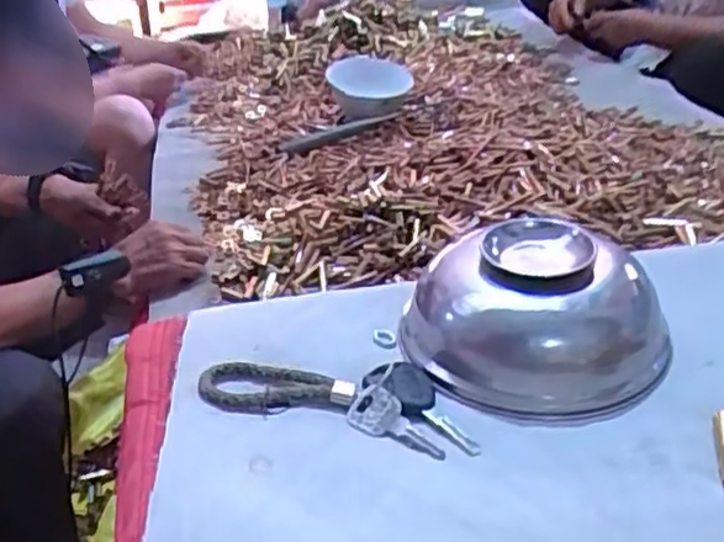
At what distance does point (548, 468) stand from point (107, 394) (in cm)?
94.5

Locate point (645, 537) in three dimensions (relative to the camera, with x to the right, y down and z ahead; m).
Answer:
(0.117, 0.110, 0.333)

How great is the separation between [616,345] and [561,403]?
0.046 meters

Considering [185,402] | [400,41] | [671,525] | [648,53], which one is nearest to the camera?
[671,525]

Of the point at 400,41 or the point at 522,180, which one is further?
the point at 400,41

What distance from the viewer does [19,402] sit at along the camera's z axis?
71.0cm

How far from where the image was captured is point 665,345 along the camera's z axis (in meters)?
0.438

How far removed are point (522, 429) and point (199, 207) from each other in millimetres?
767

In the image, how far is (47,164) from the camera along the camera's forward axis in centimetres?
100.0

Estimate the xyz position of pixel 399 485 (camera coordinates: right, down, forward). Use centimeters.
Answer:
(1.6, 9.6, 35.3)

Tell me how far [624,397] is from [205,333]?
8.98 inches

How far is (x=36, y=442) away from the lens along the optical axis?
2.332 feet

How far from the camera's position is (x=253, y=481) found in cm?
34.1

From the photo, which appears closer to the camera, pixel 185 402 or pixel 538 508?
pixel 538 508

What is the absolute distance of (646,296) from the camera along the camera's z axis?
0.451 meters

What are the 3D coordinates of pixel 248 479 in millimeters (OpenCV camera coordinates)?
(-49, 91, 341)

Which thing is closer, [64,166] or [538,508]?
[538,508]

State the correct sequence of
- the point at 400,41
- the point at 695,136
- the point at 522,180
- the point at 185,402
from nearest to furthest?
the point at 185,402 < the point at 522,180 < the point at 695,136 < the point at 400,41

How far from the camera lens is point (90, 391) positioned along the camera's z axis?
117.8cm

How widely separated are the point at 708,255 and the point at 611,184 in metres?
0.523

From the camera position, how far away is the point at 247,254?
0.940m

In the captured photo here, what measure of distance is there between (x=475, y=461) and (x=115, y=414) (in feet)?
2.969

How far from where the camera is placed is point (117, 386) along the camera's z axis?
1185 mm
